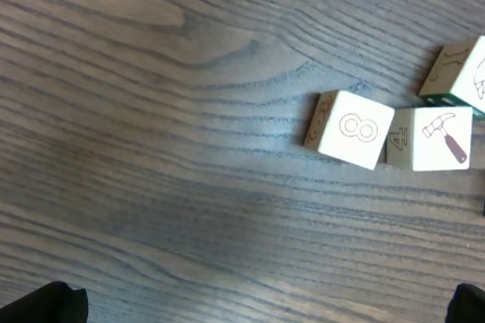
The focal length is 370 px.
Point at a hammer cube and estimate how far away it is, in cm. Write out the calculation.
Location: (429, 133)
Opposite edges: (430, 107), (430, 169)
Size in the image = 169 − 107 = 62 px
Real size ≈ 2.9 cm
Distance from the camera = focal length × real size ÷ size in the image = 370 × 2.9 ÷ 62 = 17.3 cm
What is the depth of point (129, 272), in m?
0.196
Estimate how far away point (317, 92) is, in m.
0.194
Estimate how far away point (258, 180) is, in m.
0.197
